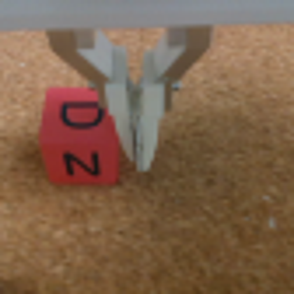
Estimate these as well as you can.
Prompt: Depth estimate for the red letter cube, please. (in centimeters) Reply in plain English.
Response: Close to 17.4 cm.

